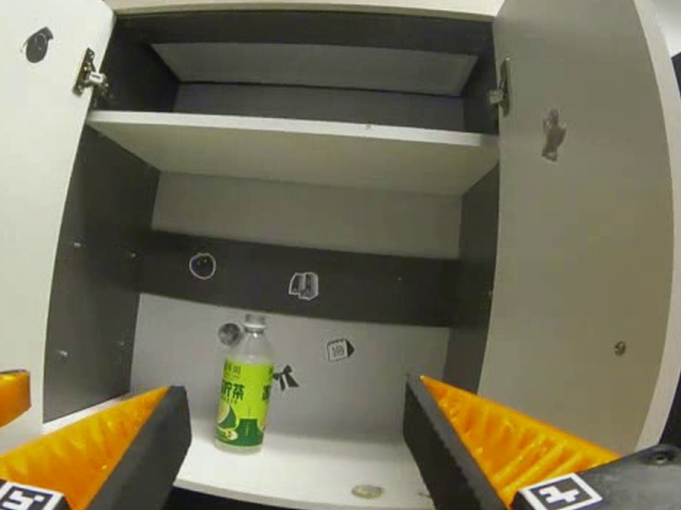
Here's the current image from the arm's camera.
Tell me which of pixel (x=474, y=475) and pixel (x=637, y=67) is more distant from the lens.
=> Pixel (x=637, y=67).
Compute the depth of pixel (x=535, y=212) in camera coordinates.
=> About 34.1 cm.
How far away does pixel (x=258, y=347) sit from the point where this was shot?
=> About 54.8 cm.
Is it the case that pixel (x=235, y=324) is closer to the camera than pixel (x=589, y=367)?
=> No.
How far off is pixel (x=375, y=22) from whoever took this picture?
=> About 46.8 cm.
Between pixel (x=375, y=22) and pixel (x=535, y=212), how far is it?
=> About 31.1 cm.
Judging from the image, how far is pixel (x=474, y=475) from pixel (x=235, y=324)?
=> About 61.6 cm.
